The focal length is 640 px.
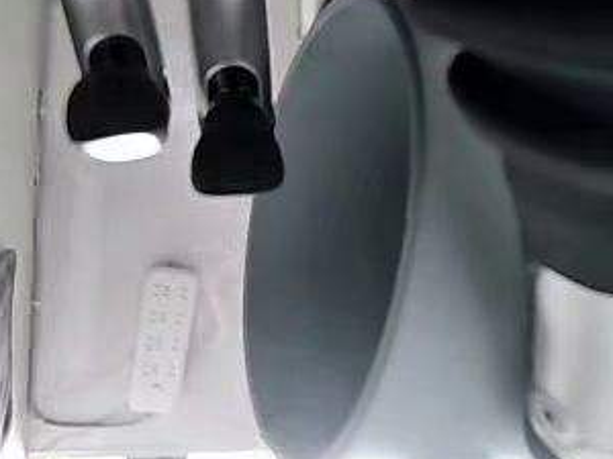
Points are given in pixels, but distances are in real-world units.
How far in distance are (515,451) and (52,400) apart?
0.871m

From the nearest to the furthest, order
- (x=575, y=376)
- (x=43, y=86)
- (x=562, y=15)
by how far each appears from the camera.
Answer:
(x=562, y=15), (x=575, y=376), (x=43, y=86)

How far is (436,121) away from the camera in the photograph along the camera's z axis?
9.3 cm

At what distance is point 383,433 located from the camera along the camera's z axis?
0.105 meters

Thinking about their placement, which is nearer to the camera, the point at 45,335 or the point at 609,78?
the point at 609,78

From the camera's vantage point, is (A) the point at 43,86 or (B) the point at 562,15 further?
(A) the point at 43,86

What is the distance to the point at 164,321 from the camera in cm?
85.5

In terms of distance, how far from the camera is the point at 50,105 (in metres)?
0.765

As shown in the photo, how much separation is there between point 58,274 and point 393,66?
77.7cm

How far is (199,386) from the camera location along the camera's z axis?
923 millimetres

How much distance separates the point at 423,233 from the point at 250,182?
0.045 meters

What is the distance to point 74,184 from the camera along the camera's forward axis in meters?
0.797

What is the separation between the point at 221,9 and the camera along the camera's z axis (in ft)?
0.408

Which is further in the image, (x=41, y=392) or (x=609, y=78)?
(x=41, y=392)

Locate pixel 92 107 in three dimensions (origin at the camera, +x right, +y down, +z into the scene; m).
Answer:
(-0.040, -0.023, 0.120)

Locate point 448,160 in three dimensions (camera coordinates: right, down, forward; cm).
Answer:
(2.1, -1.0, 9.4)

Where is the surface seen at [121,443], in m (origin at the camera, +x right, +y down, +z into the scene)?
(-0.260, 0.300, 0.911)

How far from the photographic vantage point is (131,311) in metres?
0.862

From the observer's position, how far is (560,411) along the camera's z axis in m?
0.096

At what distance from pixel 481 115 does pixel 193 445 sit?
95.9 cm

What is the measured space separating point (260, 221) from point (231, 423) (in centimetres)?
83.5

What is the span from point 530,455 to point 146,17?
0.108 meters

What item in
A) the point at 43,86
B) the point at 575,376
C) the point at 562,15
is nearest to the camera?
the point at 562,15
